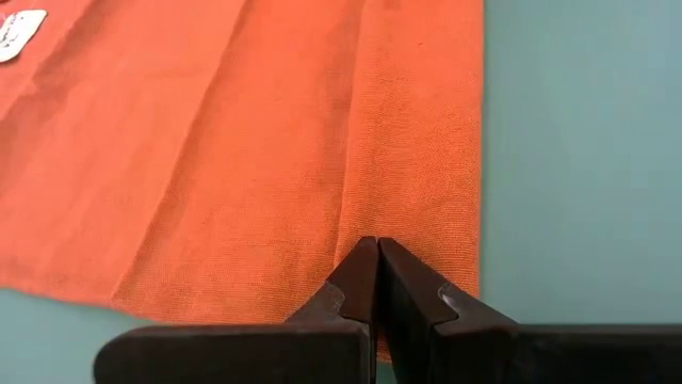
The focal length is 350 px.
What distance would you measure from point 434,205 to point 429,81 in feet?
0.187

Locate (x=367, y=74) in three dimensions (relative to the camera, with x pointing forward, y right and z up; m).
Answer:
(0.147, 0.010, 0.052)

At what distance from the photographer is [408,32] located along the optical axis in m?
0.153

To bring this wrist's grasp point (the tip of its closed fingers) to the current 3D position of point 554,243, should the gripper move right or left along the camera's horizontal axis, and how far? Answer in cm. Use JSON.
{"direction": "right", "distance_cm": 5.6}

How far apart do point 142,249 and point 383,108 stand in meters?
0.109

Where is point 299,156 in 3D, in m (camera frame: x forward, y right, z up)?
(0.138, -0.018, 0.016)

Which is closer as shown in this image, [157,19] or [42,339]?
[42,339]

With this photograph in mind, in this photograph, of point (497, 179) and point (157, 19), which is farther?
point (157, 19)

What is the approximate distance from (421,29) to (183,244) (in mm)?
134

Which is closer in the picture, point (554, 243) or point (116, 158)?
point (554, 243)

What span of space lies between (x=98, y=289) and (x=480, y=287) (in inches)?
5.36

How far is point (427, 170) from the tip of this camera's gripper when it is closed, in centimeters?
3.7

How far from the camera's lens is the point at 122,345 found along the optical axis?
0.035 meters

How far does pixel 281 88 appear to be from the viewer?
158mm

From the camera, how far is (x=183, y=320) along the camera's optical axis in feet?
0.391

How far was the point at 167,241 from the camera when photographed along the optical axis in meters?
0.132

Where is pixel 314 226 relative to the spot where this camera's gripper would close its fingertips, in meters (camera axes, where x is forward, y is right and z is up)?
(0.011, -0.020, 0.008)

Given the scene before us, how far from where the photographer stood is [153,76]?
17.8 cm

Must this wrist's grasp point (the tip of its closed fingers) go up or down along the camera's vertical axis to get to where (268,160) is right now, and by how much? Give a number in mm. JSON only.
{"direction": "up", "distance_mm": 33}

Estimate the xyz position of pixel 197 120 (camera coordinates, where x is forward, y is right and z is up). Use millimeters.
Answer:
(158, -67, 35)

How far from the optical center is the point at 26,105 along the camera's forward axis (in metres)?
0.183

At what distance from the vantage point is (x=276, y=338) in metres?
0.035

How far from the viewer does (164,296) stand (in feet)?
0.405

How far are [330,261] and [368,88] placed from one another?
0.074 metres

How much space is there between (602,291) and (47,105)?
0.260m
